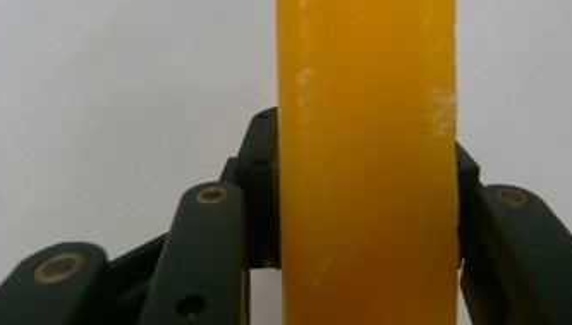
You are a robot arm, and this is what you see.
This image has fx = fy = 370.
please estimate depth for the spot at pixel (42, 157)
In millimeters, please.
172 mm
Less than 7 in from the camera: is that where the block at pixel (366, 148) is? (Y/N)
Y
